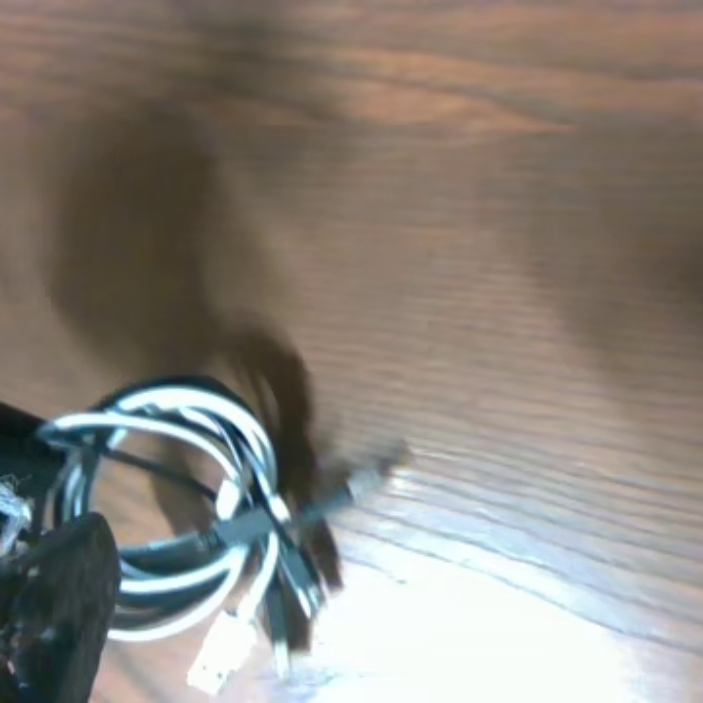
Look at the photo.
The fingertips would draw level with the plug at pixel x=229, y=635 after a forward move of 10.3 cm.
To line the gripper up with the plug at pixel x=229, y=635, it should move 7.5 cm left and 13.1 cm down.
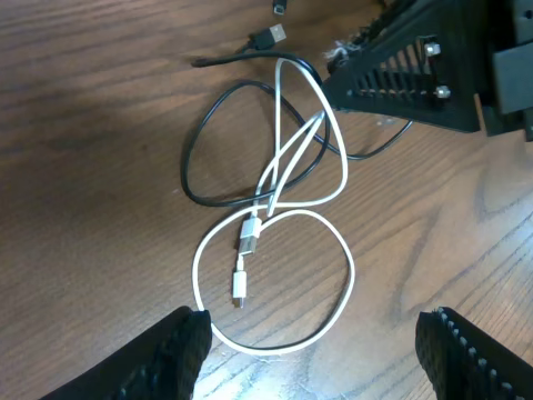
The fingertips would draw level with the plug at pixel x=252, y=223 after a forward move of 15.5 cm.
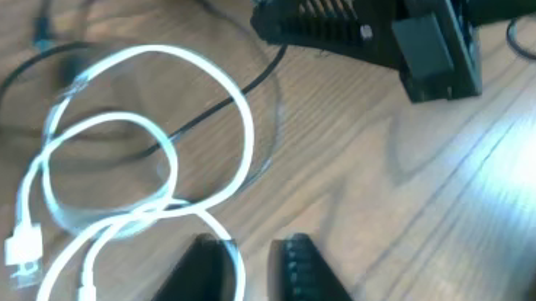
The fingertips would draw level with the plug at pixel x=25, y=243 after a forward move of 11.8 cm.
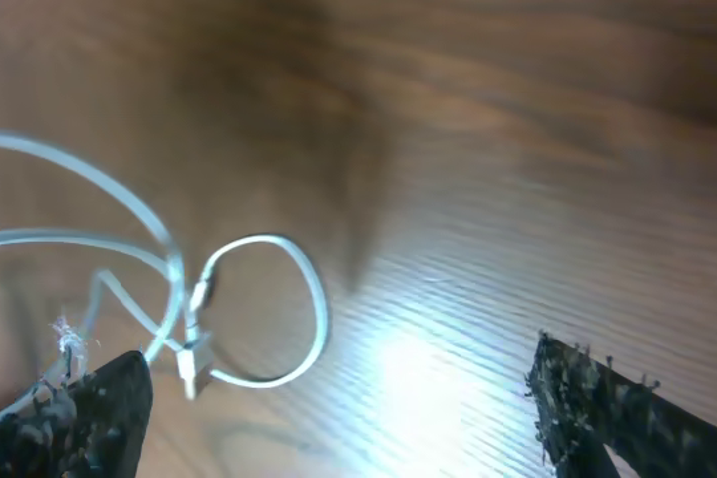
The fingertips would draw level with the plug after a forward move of 15.4 cm.
